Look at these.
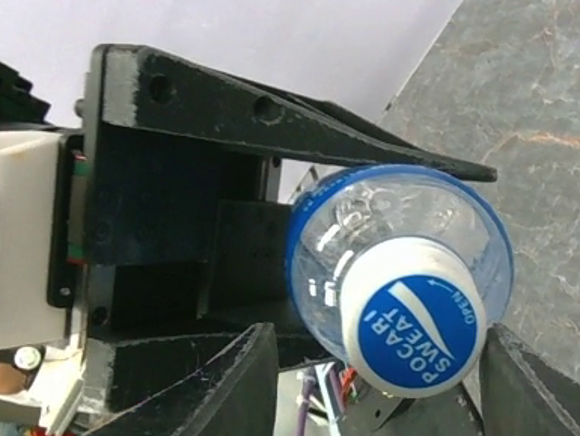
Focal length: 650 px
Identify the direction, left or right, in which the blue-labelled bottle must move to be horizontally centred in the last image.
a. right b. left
b
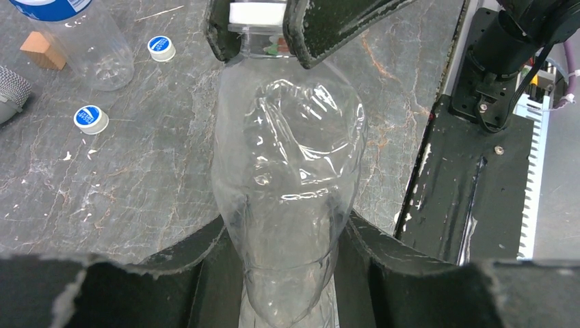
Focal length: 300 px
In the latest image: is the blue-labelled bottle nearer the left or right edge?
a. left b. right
a
